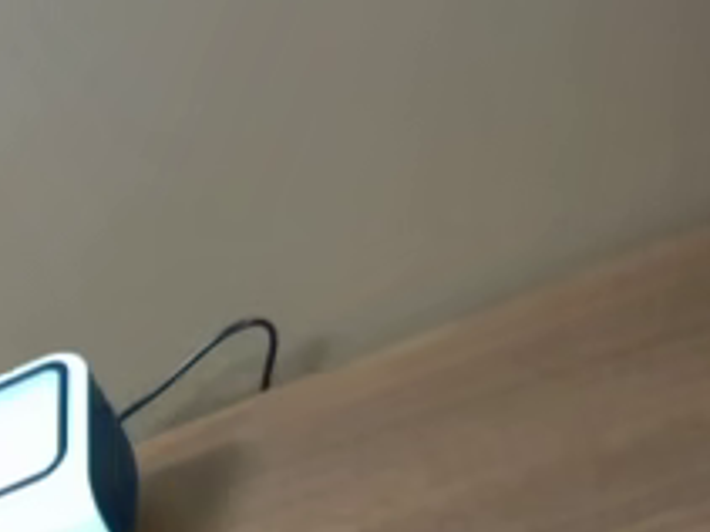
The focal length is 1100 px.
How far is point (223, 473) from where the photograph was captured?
0.57 metres

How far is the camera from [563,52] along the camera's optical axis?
1.984 feet

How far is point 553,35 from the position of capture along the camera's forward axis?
0.60 metres

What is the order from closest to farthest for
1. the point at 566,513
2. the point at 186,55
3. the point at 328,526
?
the point at 566,513
the point at 328,526
the point at 186,55

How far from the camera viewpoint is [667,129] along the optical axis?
0.62 m

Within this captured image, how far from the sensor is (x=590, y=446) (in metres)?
0.46

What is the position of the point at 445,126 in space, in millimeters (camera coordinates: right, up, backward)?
(50, 76, -618)

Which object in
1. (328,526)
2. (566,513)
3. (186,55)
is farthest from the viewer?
(186,55)

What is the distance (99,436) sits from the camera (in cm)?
52.6

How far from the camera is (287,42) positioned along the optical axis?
0.60 metres

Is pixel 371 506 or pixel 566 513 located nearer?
pixel 566 513

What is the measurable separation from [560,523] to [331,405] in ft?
0.66

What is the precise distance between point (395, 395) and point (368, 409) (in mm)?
16

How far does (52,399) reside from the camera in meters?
0.54

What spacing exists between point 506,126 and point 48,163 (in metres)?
0.26

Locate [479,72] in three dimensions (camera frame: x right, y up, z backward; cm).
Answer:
(6.7, 10.3, -60.8)

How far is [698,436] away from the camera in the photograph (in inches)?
16.98

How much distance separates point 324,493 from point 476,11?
0.27 m

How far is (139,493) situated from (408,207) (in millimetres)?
222

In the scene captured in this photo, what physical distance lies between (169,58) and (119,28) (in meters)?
0.03

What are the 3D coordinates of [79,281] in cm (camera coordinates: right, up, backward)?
(-16.3, -1.0, -64.4)

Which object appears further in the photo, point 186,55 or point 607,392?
point 186,55
